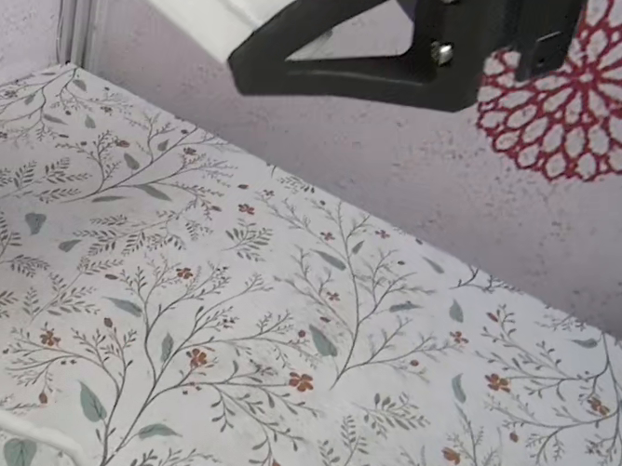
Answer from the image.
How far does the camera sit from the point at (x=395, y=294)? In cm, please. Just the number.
58.3
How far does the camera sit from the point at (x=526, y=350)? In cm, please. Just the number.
58.7
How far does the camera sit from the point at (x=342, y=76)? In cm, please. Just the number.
21.4
